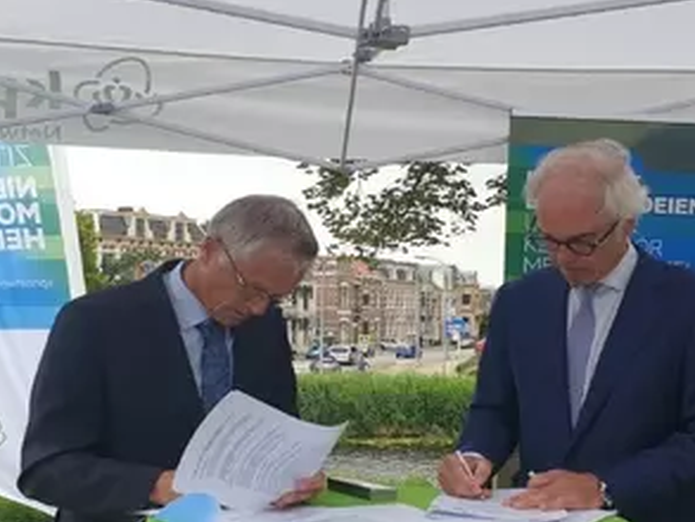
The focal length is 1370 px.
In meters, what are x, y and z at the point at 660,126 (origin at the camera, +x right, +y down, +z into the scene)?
(1.06, -0.45, 4.63)

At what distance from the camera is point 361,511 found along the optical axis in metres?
1.89

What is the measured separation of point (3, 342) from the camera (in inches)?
242

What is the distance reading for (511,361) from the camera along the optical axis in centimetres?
262

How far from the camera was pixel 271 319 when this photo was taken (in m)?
2.61

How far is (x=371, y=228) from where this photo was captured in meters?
12.1

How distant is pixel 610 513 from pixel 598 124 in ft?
9.25

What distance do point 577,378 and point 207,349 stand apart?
0.68 m

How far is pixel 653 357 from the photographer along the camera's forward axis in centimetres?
243

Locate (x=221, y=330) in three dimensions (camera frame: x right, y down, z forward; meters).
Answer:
(-0.23, 0.13, 2.51)

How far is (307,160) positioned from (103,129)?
0.78 metres

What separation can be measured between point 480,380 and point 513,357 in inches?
4.5

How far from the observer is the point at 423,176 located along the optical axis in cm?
1213

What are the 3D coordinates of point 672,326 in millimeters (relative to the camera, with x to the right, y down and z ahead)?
(581, 117, 2440)

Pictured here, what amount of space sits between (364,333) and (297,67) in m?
12.0

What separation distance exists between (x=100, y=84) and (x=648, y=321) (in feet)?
8.90

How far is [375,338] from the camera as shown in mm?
16842

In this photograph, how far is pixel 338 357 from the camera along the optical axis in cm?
1613
